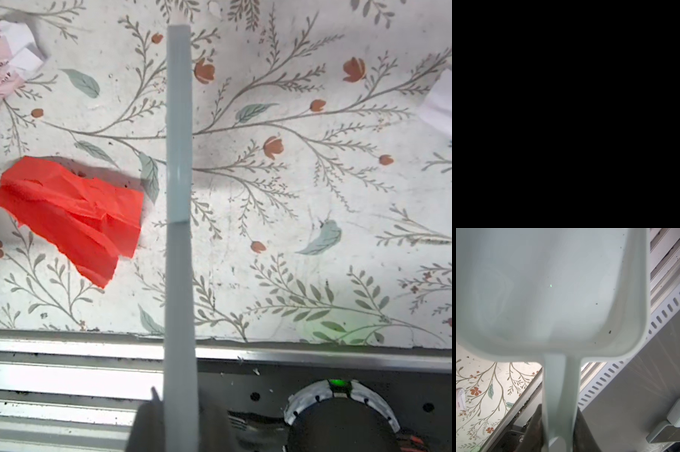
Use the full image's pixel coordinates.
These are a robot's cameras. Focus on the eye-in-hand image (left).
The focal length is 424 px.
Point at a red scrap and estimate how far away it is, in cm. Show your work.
Pixel: (81, 206)
Opposite edges: (18, 162), (135, 251)
Apparent span = sqrt((135 - 18)^2 + (251 - 162)^2) = 147 px
Actual span ≈ 9.2 cm
Distance from the camera = focal length * actual span / apparent span = 424 * 9.2 / 147 = 26.5 cm
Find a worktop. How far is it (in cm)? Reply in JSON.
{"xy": [368, 17], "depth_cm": 22.1}
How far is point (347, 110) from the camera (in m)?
0.232
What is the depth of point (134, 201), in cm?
26.3
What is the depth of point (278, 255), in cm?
25.5
